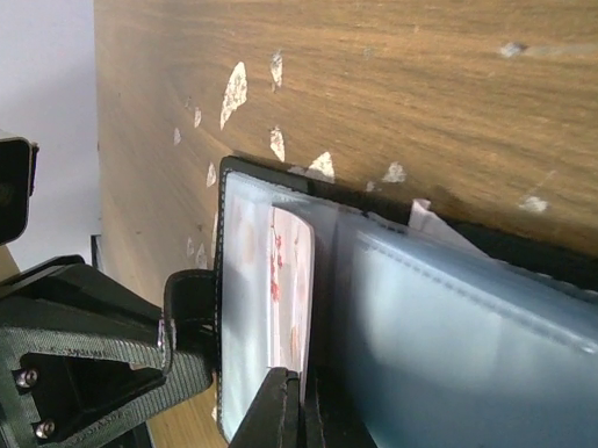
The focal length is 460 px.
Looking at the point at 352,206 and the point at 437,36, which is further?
the point at 352,206

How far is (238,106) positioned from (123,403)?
0.111m

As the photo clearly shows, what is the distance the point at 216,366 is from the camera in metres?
0.160

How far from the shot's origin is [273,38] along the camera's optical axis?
0.120 meters

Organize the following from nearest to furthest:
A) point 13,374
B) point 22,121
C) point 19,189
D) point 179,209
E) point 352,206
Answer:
point 352,206 < point 13,374 < point 19,189 < point 179,209 < point 22,121

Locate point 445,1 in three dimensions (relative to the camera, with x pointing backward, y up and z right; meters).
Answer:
(-0.070, 0.034, 0.022)

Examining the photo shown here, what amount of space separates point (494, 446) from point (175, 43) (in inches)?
7.79

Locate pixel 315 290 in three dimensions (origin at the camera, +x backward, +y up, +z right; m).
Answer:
(-0.099, -0.015, 0.004)

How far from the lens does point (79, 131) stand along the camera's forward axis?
0.552 meters

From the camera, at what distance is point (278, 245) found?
0.362 ft

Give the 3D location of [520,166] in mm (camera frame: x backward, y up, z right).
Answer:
(-60, 8, 30)

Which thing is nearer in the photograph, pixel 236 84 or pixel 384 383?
pixel 384 383

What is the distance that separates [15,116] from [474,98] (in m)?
0.581

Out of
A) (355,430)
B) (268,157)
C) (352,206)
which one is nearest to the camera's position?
(355,430)

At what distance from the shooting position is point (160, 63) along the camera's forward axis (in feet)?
0.760

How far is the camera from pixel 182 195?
211 mm

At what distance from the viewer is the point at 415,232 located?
77mm

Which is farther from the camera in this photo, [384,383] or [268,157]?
[268,157]

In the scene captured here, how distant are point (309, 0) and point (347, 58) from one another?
0.073 ft

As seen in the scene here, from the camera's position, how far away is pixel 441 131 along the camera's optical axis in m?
0.072

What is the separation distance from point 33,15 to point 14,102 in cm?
9.7

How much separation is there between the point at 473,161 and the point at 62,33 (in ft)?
1.839

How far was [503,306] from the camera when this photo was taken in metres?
0.058
